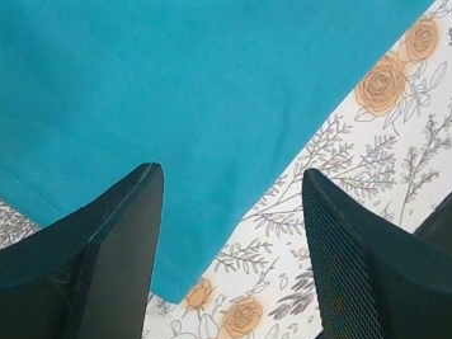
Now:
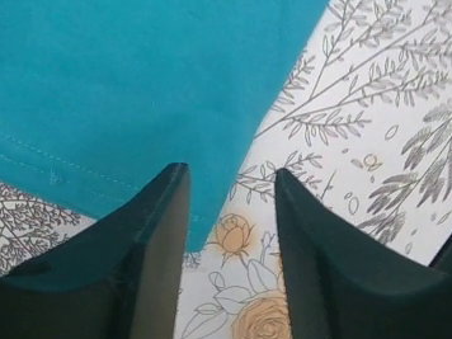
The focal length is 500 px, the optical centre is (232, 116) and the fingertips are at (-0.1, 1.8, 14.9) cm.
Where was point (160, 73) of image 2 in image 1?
[187, 167]
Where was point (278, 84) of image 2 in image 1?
[262, 190]
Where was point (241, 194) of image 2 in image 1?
[213, 264]
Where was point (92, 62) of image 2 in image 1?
[139, 150]
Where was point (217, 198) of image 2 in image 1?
[203, 264]
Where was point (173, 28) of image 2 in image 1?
[204, 137]
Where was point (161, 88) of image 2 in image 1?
[185, 178]
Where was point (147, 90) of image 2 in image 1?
[174, 178]
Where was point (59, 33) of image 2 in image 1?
[121, 124]
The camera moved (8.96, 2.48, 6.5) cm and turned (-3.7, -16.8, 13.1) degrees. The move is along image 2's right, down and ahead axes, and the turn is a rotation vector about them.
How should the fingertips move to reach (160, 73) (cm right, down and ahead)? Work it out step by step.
In image 1: (187, 167)
Lens distortion: small
Corrected for the turn = (187, 167) rotated by (3.7, 16.8, -13.1) degrees = (343, 127)
Disparity in x = 343 - 160 = 183 px
Pixels from centre = 343 - 232 = 111 px
Depth = (focal length · move right - pixels from centre · move ahead) / disparity = (500 · 8.96 - 111 · 6.5) / 183 = (4480 - 721.5) / 183 = 3758.5 / 183 = 20.5 cm
Right of the camera = (x - centre x) · depth / focal length = (160 - 232) · 20.5 / 500 = -3.0 cm
Down from the camera = (y - centre y) · depth / focal length = (73 - 116) · 20.5 / 500 = -1.8 cm
Offset = (right, down, depth) - fingertips = (-3.0, -1.8, 20.5) - (-0.1, 1.8, 14.9) = (-2.9, -3.6, 5.6) cm
Would closing now pinch that exact spot? no
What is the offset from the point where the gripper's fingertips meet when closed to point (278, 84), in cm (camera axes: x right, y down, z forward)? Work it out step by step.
In image 1: (262, 190)
Lens distortion: small
Corrected for the turn = (262, 190) rotated by (3.7, 16.8, -13.1) degrees = (428, 134)
Disparity in x = 428 - 278 = 150 px
Pixels from centre = 428 - 232 = 196 px
Depth = (focal length · move right - pixels from centre · move ahead) / disparity = (500 · 8.96 - 196 · 6.5) / 150 = (4480 - 1274) / 150 = 3206 / 150 = 21.4 cm
Right of the camera = (x - centre x) · depth / focal length = (278 - 232) · 21.4 / 500 = 2.0 cm
Down from the camera = (y - centre y) · depth / focal length = (84 - 116) · 21.4 / 500 = -1.4 cm
Offset = (right, down, depth) - fingertips = (2.0, -1.4, 21.4) - (-0.1, 1.8, 14.9) = (2.1, -3.2, 6.5) cm
Would closing now pinch that exact spot? no
